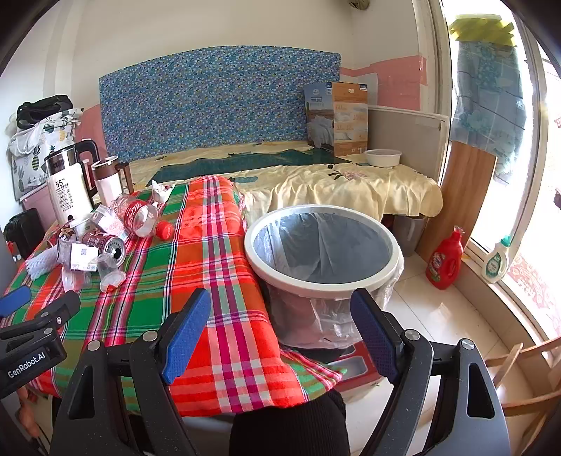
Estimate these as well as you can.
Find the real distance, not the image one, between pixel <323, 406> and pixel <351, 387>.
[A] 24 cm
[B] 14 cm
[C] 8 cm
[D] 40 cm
[A]
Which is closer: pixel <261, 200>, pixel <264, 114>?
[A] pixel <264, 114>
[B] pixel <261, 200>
[B]
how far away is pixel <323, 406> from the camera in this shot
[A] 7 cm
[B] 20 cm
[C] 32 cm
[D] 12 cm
[B]
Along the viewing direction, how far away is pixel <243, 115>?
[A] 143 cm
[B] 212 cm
[A]
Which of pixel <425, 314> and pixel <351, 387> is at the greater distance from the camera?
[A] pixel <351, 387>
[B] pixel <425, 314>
[B]
